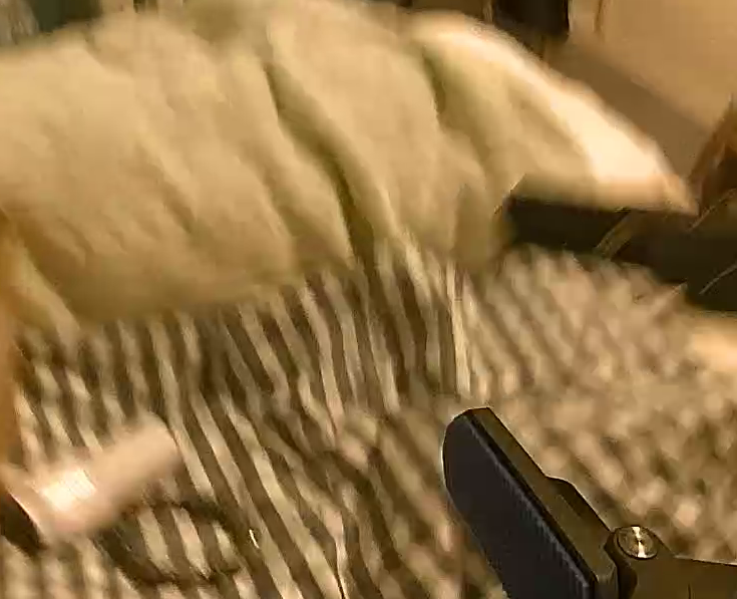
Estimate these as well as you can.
**Question:** Who is nearer to the camera, the spot at (272, 566) or the rumpled cream blanket at (215, 151)?
**Answer:** I'd say the spot at (272, 566).

**Question:** What's the camera's distance to the white tube in centimeters? A rough figure will do.
**Answer:** Roughly 29 cm from the viewpoint.

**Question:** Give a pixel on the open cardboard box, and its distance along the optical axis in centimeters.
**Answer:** No open cardboard box in view, so I can't say.

